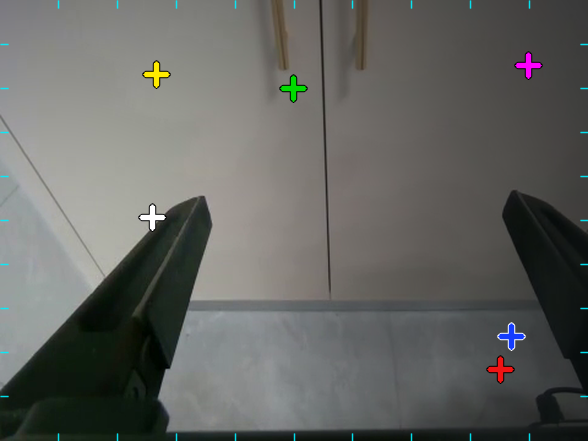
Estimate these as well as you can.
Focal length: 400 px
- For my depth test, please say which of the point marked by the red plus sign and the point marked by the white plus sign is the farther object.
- The point marked by the red plus sign
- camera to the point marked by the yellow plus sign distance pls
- 42.9 centimetres
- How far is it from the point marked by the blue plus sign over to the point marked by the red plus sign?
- 7.2 centimetres
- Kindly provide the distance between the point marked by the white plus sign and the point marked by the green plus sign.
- 27.8 centimetres
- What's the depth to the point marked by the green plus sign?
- 42.8 centimetres
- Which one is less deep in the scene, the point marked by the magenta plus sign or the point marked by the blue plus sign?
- The point marked by the magenta plus sign
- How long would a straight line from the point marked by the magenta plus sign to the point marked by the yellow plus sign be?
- 38.8 centimetres
